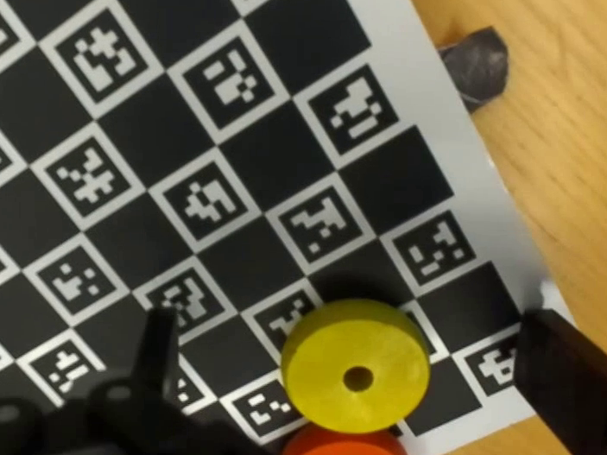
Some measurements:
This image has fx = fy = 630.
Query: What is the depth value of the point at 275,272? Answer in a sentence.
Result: In camera coordinates, the point at 275,272 has a depth of 158 millimetres.
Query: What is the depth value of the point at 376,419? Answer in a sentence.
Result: In camera coordinates, the point at 376,419 has a depth of 165 millimetres.
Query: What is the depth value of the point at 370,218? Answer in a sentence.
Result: In camera coordinates, the point at 370,218 has a depth of 154 millimetres.
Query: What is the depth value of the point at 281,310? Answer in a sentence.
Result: In camera coordinates, the point at 281,310 has a depth of 163 millimetres.
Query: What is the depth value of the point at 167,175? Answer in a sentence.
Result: In camera coordinates, the point at 167,175 has a depth of 146 millimetres.
